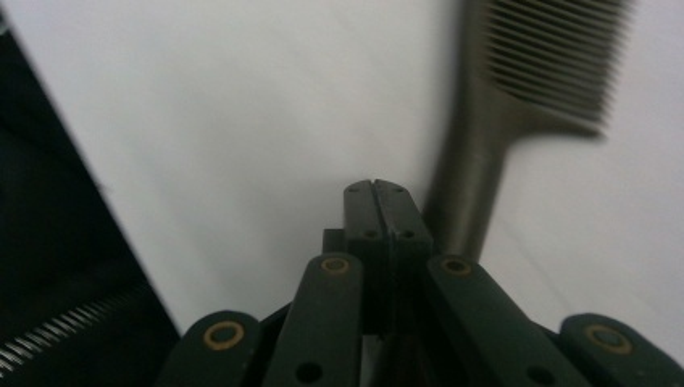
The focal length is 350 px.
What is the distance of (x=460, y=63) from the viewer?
0.365ft

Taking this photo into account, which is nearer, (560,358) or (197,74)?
(560,358)

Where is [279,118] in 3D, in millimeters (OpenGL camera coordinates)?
(-21, 26, -121)

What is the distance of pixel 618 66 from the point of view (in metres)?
0.103

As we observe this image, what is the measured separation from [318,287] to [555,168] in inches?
3.27

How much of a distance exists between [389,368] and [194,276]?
0.075 meters

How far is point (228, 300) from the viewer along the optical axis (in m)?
0.120

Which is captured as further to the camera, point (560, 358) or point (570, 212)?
point (570, 212)

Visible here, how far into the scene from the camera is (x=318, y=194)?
4.61 inches

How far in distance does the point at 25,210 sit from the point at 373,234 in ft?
0.455

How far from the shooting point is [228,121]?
125 millimetres

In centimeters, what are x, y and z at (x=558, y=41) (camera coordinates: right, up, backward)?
(6.5, 4.6, -10.5)

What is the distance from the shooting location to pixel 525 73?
0.348ft

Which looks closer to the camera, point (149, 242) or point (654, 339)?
point (654, 339)

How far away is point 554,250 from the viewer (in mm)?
103

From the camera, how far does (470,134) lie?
109 millimetres

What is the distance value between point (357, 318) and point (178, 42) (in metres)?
0.125
